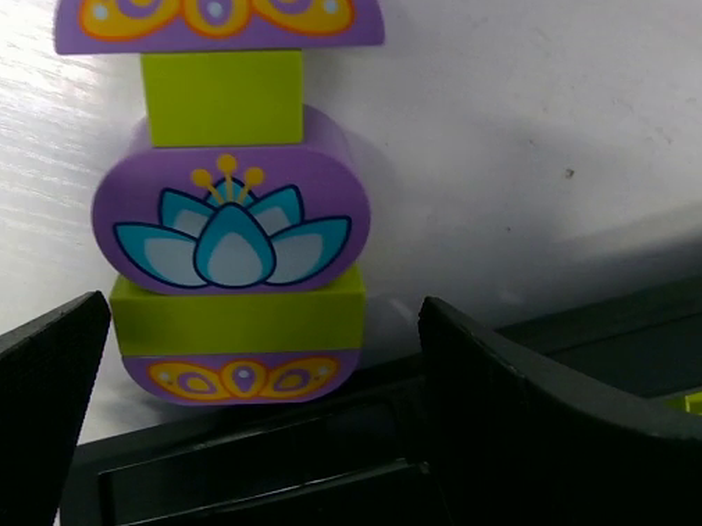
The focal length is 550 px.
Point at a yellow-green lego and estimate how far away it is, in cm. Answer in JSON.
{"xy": [320, 319], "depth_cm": 13.7}
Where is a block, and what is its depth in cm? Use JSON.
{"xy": [231, 97], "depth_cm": 10.8}
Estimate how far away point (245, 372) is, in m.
0.145
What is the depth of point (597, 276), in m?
0.170
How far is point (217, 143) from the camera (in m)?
0.113
